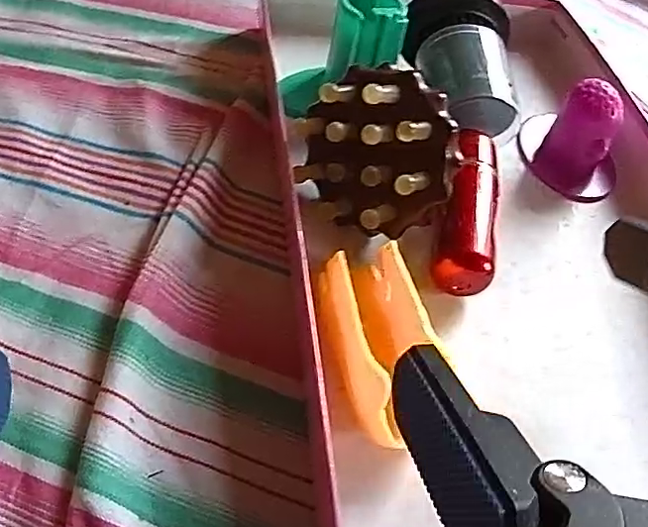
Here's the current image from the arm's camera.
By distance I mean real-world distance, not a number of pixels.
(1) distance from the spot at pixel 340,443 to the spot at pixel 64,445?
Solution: The distance is about 8.7 cm.
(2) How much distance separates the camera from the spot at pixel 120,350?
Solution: I'd estimate 18.8 cm.
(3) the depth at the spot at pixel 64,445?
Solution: Its depth is about 17.5 cm.
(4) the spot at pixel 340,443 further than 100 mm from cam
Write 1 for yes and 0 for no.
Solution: 1
